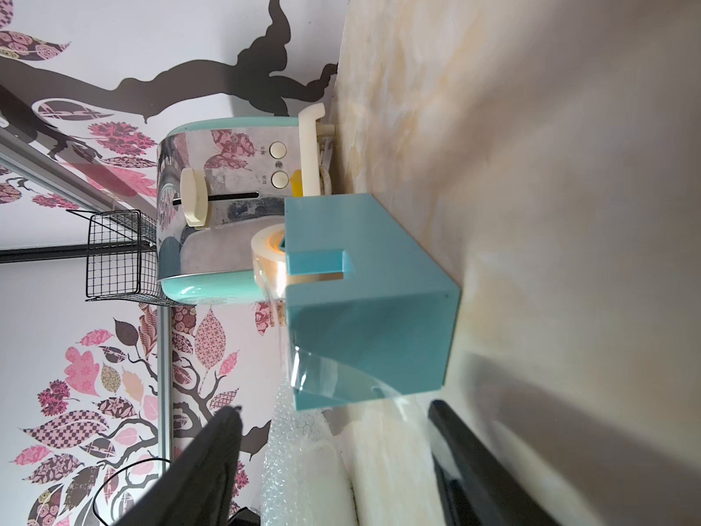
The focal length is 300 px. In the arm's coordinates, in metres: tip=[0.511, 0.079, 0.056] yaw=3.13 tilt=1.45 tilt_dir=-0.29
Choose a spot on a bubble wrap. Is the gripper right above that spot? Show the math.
Bubble wrap: at (306, 490)
Going straight down, the gripper lands at: (467, 411)
Offset right in the picture ~ -0.199 m
Offset up in the picture ~ -0.240 m
Picture right, in the arm's axes = (cos(yaw), sin(yaw)) = (cos(3.13), sin(3.13)) = (-1.000, 0.012)
Picture up, in the arm's axes = (-sin(yaw), cos(yaw)) = (-0.012, -1.000)
Move = offset right * picture right + offset up * picture up = -0.199 * (-1.000, 0.012) + (-0.240) * (-0.012, -1.000) = (0.202, 0.238) m
Goal = tip + move = (0.511, 0.079) + (0.202, 0.238) = (0.713, 0.317) m
Length of the move = sqrt(0.202**2 + 0.238**2) = 0.312 m
Lined up (within 0.02 m)? 0.312 >= 0.02, so no
